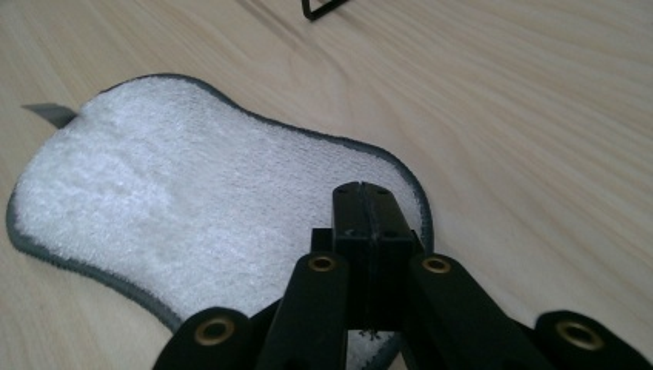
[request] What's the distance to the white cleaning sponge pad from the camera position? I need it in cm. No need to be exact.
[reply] 14 cm
